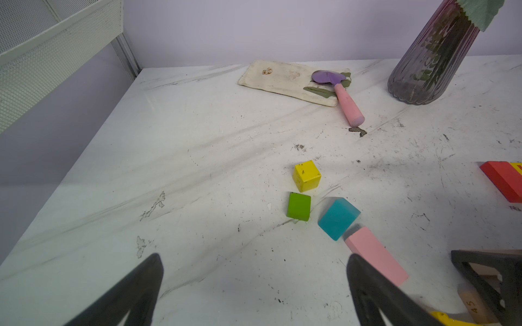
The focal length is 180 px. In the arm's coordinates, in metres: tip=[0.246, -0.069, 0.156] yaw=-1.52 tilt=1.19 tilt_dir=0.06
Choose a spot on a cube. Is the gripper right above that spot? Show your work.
Cube: pixel (341, 214)
Going straight down, the gripper lands at: (259, 302)
Gap right in the picture ≈ 0.107 m
Gap up in the picture ≈ 0.082 m
Picture right, in the arm's axes = (cos(yaw), sin(yaw)) = (cos(-1.52), sin(-1.52)) = (0.051, -0.999)
Picture up, in the arm's axes = (-sin(yaw), cos(yaw)) = (0.999, 0.051)
Move = gap right * picture right + gap up * picture up = 0.107 * (0.051, -0.999) + 0.082 * (0.999, 0.051) = (0.087, -0.103) m
New position = tip + move = (0.246, -0.069) + (0.087, -0.103) = (0.333, -0.172) m
Length of the move = sqrt(0.087^2 + (-0.103)^2) = 0.135 m
Lined up (within 0.02 m)? 0.135 >= 0.02, so no
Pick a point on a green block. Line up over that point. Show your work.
Green block: pixel (300, 201)
Going straight down, the gripper lands at: (259, 302)
Gap right in the picture ≈ 0.059 m
Gap up in the picture ≈ 0.103 m
Picture right, in the arm's axes = (cos(yaw), sin(yaw)) = (cos(-1.52), sin(-1.52)) = (0.051, -0.999)
Picture up, in the arm's axes = (-sin(yaw), cos(yaw)) = (0.999, 0.051)
Move = gap right * picture right + gap up * picture up = 0.059 * (0.051, -0.999) + 0.103 * (0.999, 0.051) = (0.106, -0.054) m
New position = tip + move = (0.246, -0.069) + (0.106, -0.054) = (0.352, -0.123) m
Length of the move = sqrt(0.106^2 + (-0.054)^2) = 0.119 m
Lined up before the move (within 0.02 m)? 0.119 >= 0.02, so no
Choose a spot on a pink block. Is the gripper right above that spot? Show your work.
Pink block: pixel (363, 243)
Going straight down, the gripper lands at: (259, 302)
Gap right in the picture ≈ 0.126 m
Gap up in the picture ≈ 0.050 m
Picture right, in the arm's axes = (cos(yaw), sin(yaw)) = (cos(-1.52), sin(-1.52)) = (0.051, -0.999)
Picture up, in the arm's axes = (-sin(yaw), cos(yaw)) = (0.999, 0.051)
Move = gap right * picture right + gap up * picture up = 0.126 * (0.051, -0.999) + 0.050 * (0.999, 0.051) = (0.056, -0.123) m
New position = tip + move = (0.246, -0.069) + (0.056, -0.123) = (0.302, -0.192) m
Length of the move = sqrt(0.056^2 + (-0.123)^2) = 0.135 m
Lined up (within 0.02 m)? 0.135 >= 0.02, so no
